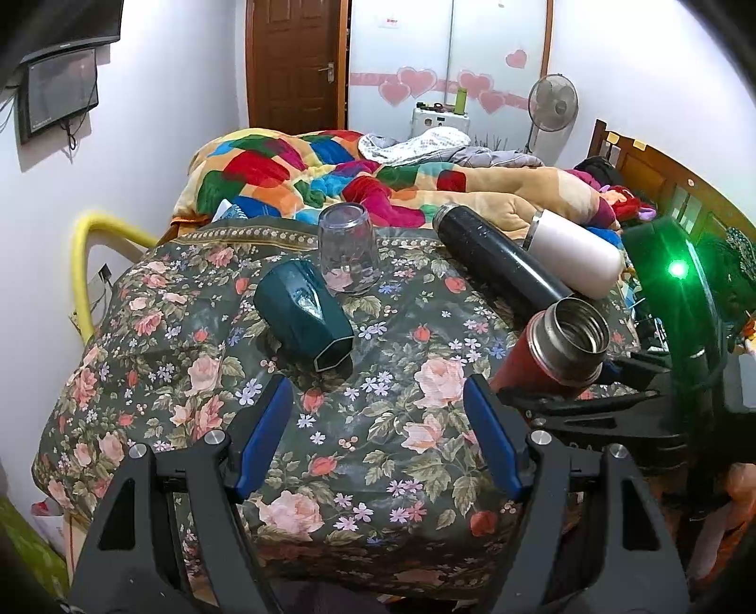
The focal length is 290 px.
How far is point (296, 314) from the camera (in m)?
0.230
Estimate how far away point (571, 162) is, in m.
1.486
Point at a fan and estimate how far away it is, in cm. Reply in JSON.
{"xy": [552, 103], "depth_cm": 121.1}
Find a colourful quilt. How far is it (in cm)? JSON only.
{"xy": [330, 174], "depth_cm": 79.9}
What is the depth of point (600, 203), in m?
0.626
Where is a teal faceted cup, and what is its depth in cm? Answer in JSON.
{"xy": [301, 317], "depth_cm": 22.9}
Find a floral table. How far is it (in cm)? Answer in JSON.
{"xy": [378, 472], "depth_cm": 19.3}
